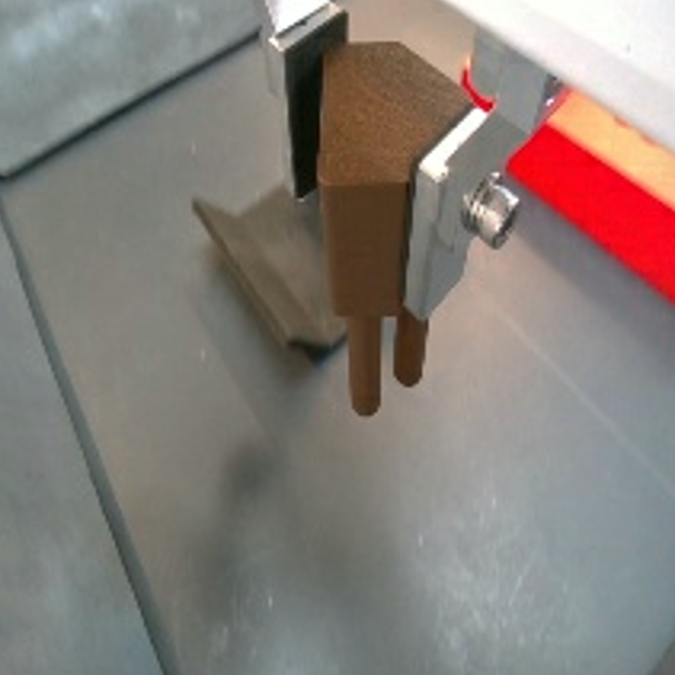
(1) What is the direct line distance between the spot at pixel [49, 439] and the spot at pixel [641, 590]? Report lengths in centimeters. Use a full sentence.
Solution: A string stretched from the spot at pixel [49, 439] to the spot at pixel [641, 590] would measure 32.3 cm.
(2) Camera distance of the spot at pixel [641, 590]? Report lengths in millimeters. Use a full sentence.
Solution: From the viewpoint of this photo, the spot at pixel [641, 590] is 245 mm away.
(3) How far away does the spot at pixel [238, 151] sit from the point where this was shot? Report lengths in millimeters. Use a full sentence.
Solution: The depth of the spot at pixel [238, 151] is 425 mm.
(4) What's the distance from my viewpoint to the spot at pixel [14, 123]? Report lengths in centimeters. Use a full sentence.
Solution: The spot at pixel [14, 123] appears at a camera distance of 43.3 cm.
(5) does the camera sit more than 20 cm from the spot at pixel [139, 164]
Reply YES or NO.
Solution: YES
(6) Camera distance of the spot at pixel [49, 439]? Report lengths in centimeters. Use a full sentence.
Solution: The estimated depth of the spot at pixel [49, 439] from the camera is 28.9 cm.
